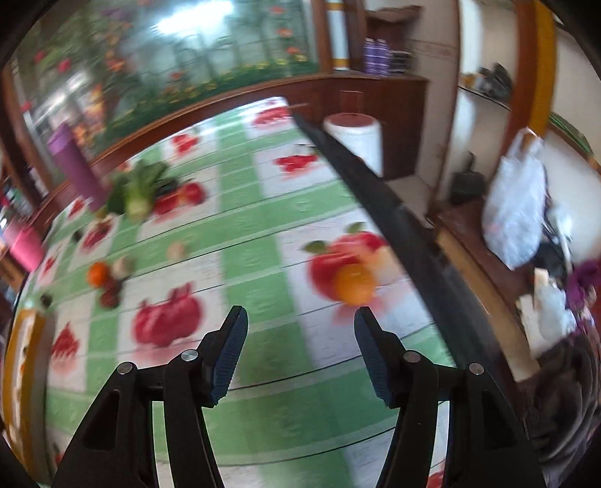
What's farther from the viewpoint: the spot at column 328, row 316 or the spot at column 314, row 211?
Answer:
The spot at column 314, row 211
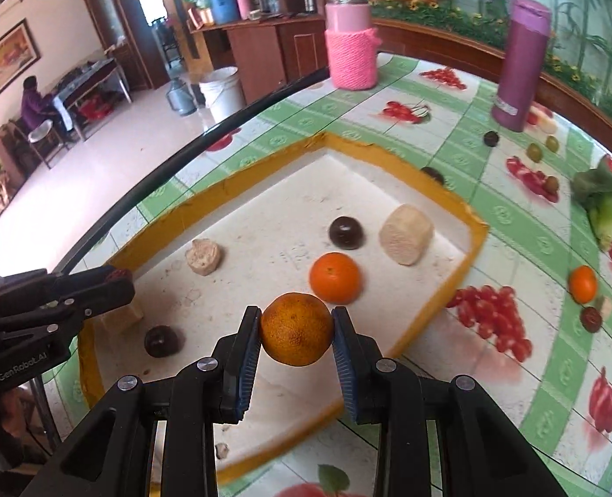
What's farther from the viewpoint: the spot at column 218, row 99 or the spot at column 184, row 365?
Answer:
The spot at column 218, row 99
